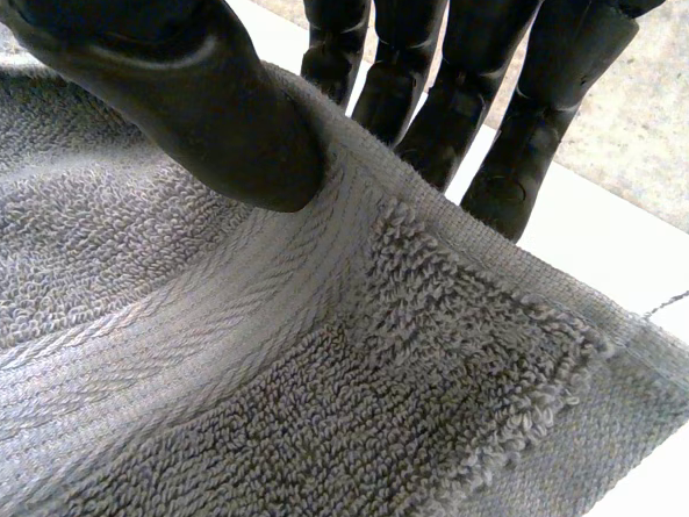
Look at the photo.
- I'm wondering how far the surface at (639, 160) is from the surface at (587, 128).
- ~7.3 cm
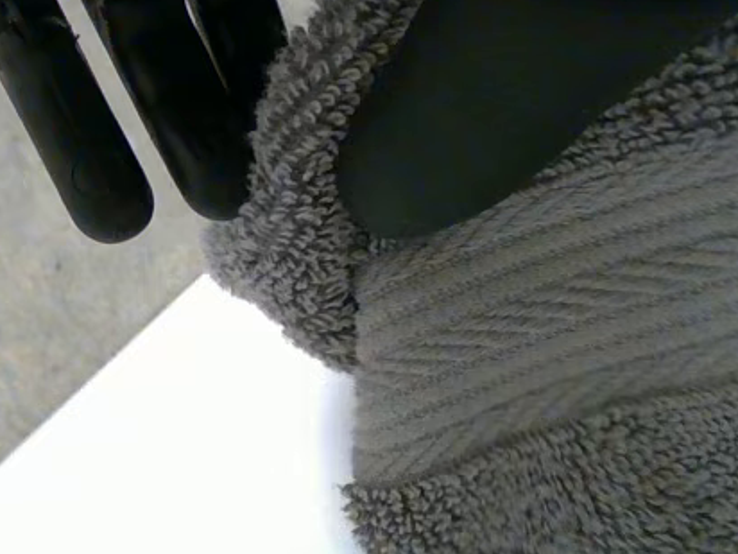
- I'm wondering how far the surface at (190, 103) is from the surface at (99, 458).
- ~46.4 cm
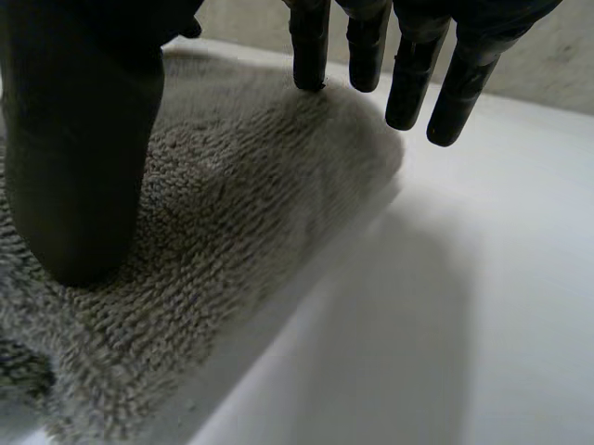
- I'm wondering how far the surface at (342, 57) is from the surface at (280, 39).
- ~13.5 cm
